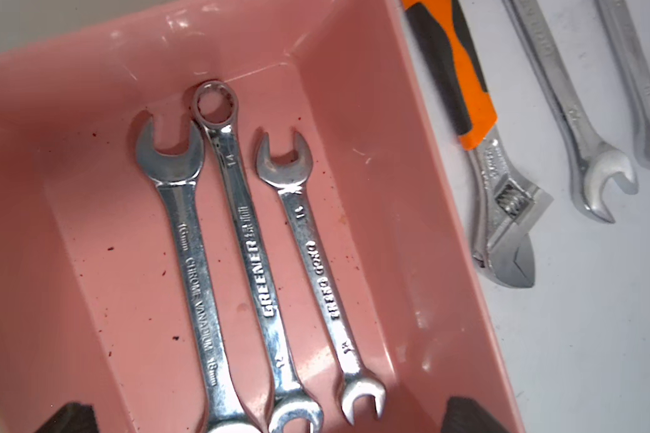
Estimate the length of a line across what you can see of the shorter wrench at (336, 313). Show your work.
True size: about 12.1 cm
Endpoints: (284, 165), (366, 395)
Apparent size = sqrt((366 - 284)^2 + (395 - 165)^2) = 244 px
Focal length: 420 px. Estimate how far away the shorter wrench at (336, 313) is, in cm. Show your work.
Distance from the camera = focal length * true size / apparent size = 420 * 12.1 / 244 = 20.8 cm
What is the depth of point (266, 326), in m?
0.212
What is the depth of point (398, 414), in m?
0.230
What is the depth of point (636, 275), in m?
0.273
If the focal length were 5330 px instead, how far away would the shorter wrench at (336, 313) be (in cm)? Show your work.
Distance from the camera = focal length * true size / apparent size = 5330 * 12.1 / 244 = 264.3 cm
